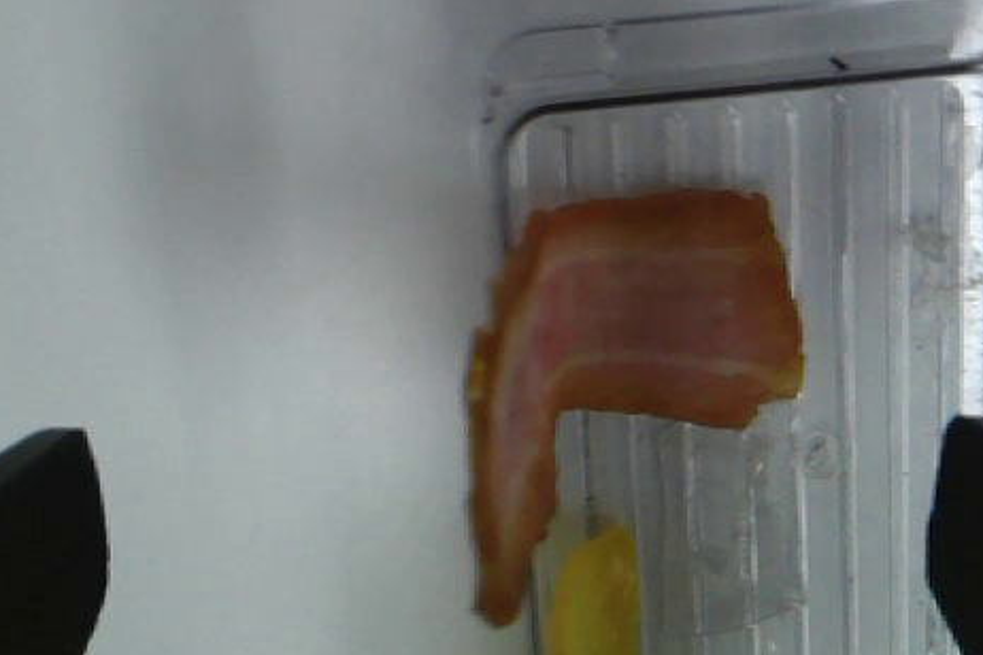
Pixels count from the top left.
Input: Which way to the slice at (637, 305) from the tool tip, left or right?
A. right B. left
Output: A
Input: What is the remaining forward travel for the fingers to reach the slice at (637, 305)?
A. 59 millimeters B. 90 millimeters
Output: B
